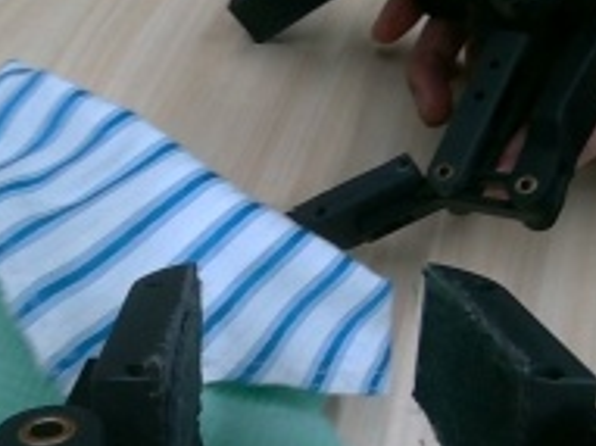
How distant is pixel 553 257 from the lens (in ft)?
0.812

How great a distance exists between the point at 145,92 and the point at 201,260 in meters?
0.089

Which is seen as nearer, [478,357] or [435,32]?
[478,357]

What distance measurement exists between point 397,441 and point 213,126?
12.1cm

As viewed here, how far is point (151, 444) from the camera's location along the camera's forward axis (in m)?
0.071

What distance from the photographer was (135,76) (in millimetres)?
240

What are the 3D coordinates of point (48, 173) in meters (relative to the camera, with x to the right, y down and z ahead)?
(-0.070, -0.014, 0.187)

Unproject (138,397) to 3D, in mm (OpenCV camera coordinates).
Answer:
(-17, 19, 70)

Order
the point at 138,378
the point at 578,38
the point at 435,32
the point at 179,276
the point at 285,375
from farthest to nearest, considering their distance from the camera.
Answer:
the point at 435,32, the point at 578,38, the point at 285,375, the point at 179,276, the point at 138,378

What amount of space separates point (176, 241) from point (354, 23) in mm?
156

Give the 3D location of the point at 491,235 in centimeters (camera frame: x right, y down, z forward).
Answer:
(6.8, 0.5, 24.5)

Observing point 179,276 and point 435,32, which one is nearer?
point 179,276

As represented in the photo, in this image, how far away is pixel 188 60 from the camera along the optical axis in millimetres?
253

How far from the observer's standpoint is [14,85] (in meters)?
0.200

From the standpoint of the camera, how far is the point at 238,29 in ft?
0.887

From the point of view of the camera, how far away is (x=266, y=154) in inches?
9.33

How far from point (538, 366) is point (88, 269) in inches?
4.85

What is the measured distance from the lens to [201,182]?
0.186m

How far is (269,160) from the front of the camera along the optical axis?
0.772 feet

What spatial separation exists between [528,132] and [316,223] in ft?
0.200

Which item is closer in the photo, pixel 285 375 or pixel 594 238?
pixel 285 375

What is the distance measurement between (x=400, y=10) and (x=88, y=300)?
16.8cm

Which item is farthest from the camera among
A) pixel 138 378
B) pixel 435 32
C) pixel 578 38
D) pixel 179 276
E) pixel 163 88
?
pixel 435 32
